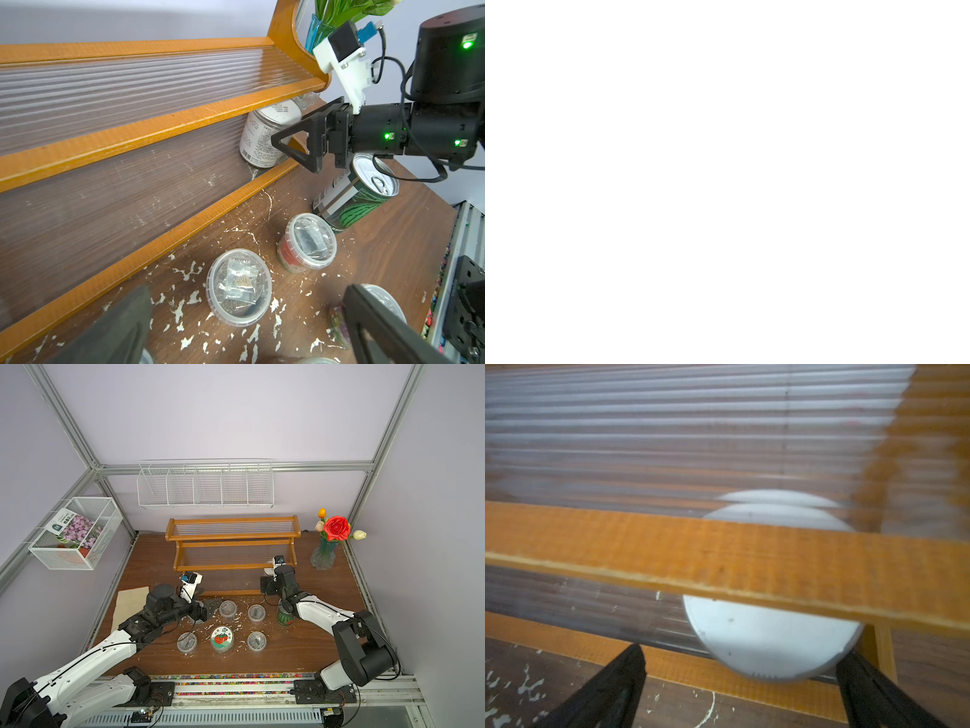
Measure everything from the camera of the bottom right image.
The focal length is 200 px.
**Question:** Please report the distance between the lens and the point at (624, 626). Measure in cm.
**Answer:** 21.2 cm.

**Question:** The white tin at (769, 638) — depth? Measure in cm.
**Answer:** 7.9 cm.

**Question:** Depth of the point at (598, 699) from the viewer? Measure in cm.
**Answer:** 7.0 cm.

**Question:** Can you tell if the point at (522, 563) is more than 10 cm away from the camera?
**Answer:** No.

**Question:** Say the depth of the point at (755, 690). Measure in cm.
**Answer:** 15.4 cm.

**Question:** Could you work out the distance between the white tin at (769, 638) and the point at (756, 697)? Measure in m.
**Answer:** 0.102 m.

